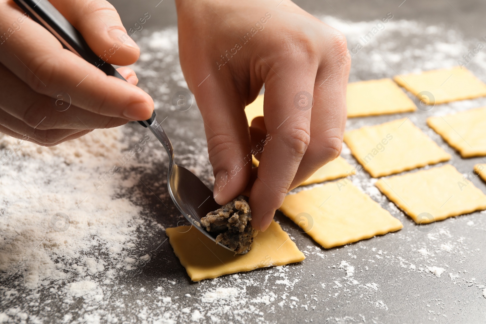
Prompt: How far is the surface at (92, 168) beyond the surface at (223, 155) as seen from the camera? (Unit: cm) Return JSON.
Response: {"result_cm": 5.0}

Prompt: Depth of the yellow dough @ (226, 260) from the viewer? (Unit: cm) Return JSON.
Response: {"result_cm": 24.9}

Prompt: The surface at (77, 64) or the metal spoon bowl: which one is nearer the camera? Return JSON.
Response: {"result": "surface at (77, 64)"}

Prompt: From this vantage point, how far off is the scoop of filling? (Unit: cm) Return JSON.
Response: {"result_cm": 24.2}

